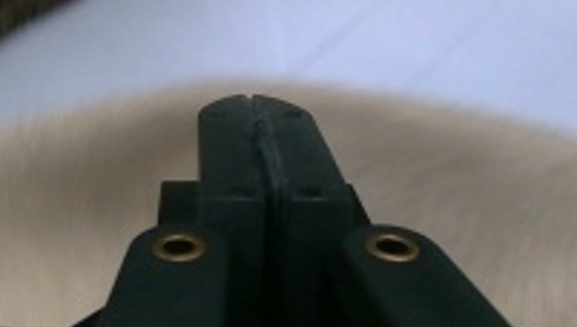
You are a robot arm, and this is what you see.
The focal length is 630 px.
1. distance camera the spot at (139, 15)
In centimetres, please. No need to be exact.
21cm
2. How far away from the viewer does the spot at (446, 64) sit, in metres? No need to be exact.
0.21m
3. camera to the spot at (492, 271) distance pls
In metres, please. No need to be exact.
0.16m
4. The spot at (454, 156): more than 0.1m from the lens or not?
yes
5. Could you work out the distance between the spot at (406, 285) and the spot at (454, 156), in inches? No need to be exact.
5in
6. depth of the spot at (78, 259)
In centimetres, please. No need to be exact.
15cm
